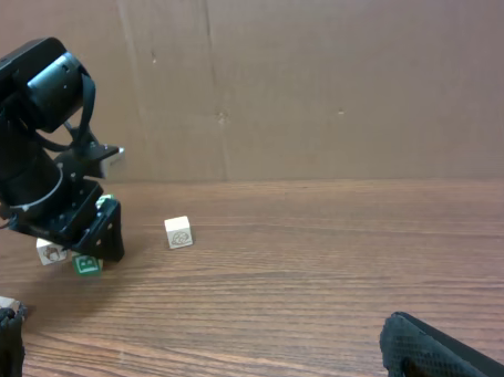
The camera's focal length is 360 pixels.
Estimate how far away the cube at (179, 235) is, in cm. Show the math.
Actual size ~ 3.9 cm
Edges: (175, 217), (182, 247)
Size in the image = sqrt((182 - 175)**2 + (247 - 217)**2) = 31 px
Distance from the camera = focal length * actual size / size in the image = 360 * 3.9 / 31 = 45.3 cm
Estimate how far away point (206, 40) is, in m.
0.56
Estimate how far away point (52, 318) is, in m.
0.38
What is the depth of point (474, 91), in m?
0.50
